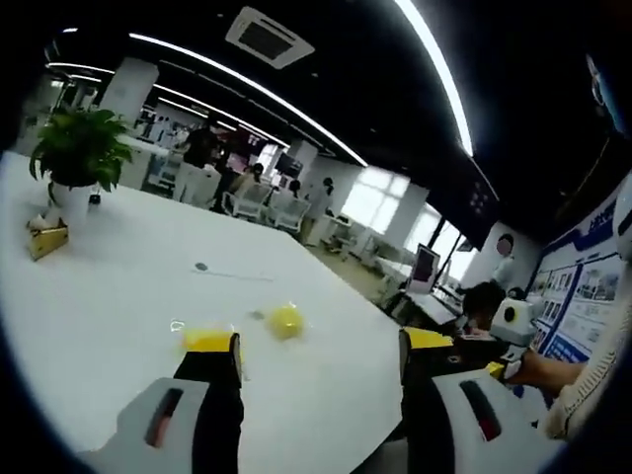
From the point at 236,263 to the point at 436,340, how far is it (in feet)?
2.245

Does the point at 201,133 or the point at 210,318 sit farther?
the point at 201,133

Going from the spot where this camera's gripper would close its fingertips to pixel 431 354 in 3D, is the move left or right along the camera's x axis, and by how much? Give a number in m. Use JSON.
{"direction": "right", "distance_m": 0.048}

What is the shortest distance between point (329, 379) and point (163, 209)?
2.907 ft

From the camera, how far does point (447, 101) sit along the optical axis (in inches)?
58.04

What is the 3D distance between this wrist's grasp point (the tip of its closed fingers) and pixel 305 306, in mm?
530

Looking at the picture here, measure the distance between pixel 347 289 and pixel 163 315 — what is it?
772mm

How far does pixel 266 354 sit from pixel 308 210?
358.4 cm

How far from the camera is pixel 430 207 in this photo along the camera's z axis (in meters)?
4.721

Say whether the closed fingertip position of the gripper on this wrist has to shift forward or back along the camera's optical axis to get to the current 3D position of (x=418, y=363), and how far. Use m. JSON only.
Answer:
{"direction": "back", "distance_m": 0.059}

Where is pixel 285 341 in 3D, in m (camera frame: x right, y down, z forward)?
(-0.079, 0.238, 0.433)

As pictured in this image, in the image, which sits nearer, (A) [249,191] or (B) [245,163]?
(A) [249,191]

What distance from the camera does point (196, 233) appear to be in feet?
2.302

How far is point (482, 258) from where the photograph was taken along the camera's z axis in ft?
11.420

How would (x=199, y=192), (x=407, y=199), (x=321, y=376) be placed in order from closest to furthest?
(x=321, y=376) < (x=199, y=192) < (x=407, y=199)

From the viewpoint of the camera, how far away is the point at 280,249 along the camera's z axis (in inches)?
41.12

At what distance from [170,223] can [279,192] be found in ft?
9.959

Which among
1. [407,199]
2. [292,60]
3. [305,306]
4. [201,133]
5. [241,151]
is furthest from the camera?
[407,199]

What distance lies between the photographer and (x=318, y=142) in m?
6.137

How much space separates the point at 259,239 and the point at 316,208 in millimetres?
2921

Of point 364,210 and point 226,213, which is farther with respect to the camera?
point 364,210

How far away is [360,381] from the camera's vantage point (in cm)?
39.3

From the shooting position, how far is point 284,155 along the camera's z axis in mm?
3611

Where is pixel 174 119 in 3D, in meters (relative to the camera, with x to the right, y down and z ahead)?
(-3.876, -3.106, 3.894)

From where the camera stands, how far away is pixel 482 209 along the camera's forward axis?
0.885m

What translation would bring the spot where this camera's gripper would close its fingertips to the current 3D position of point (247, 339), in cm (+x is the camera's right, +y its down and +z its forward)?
(-14.9, 16.2, 25.5)

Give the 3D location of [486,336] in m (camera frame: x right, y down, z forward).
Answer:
(0.260, 0.155, 0.222)
